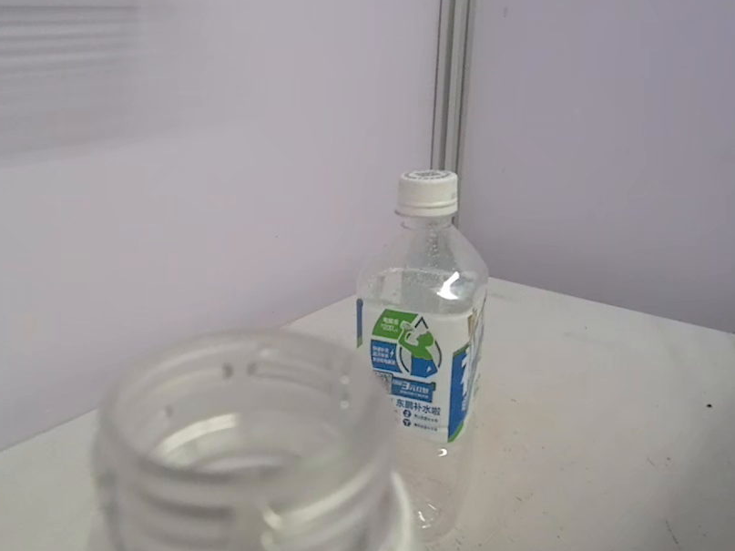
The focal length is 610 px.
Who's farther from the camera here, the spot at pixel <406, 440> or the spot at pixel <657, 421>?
the spot at pixel <657, 421>

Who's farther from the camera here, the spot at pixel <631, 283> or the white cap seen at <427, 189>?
the spot at pixel <631, 283>

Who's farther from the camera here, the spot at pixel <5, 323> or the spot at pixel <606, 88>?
the spot at pixel <606, 88>

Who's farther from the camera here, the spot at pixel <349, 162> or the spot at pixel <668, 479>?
the spot at pixel <349, 162>

